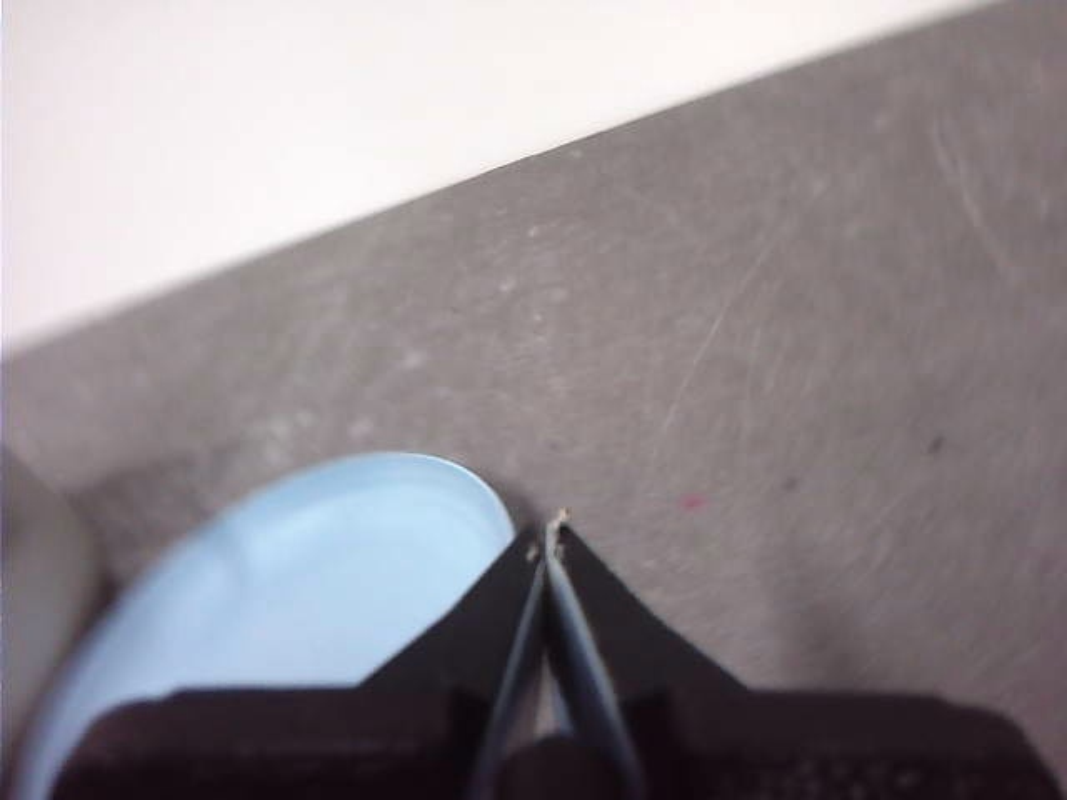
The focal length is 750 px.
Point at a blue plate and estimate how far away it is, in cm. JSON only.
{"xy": [339, 562], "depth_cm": 34.1}
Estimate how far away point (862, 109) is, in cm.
54.3
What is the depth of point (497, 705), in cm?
7.9
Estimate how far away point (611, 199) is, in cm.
57.9
